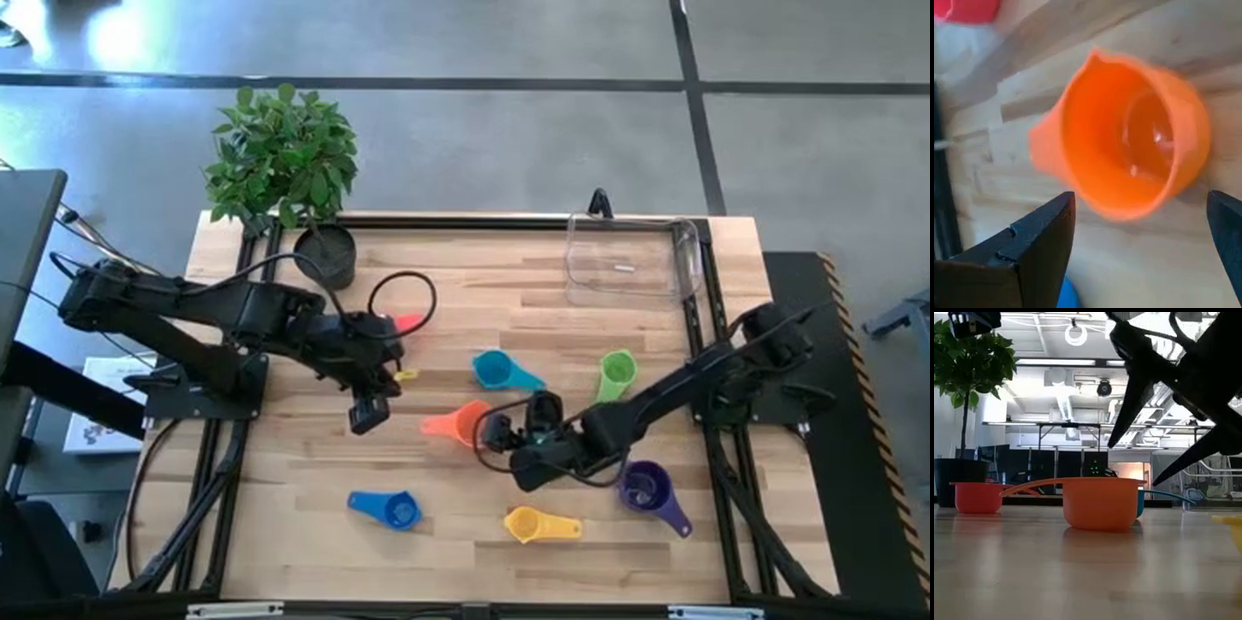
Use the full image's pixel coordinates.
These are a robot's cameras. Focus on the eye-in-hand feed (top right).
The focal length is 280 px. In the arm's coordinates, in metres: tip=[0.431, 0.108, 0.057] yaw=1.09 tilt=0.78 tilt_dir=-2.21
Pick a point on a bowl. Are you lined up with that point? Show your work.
Bowl: at (1130, 138)
Spot straight below the gripper: (1175, 187)
Gap right in the image ≈ -0.058 m
Gap up in the image ≈ 0.010 m
Image right, in the arm's axes = (cos(yaw), sin(yaw)) = (cos(1.09), sin(1.09)) = (0.462, 0.887)
Image up, in the arm's axes = (-sin(yaw), cos(yaw)) = (-0.887, 0.462)
Move = gap right * image right + gap up * image up = -0.058 * (0.462, 0.887) + 0.010 * (-0.887, 0.462) = (-0.036, -0.047) m
Goal = tip + move = (0.431, 0.108) + (-0.036, -0.047) = (0.395, 0.061) m
Distance to move = sqrt((-0.036)^2 + (-0.047)^2) = 0.059 m
Lined up (within 0.02 m)? 0.059 >= 0.02, so no
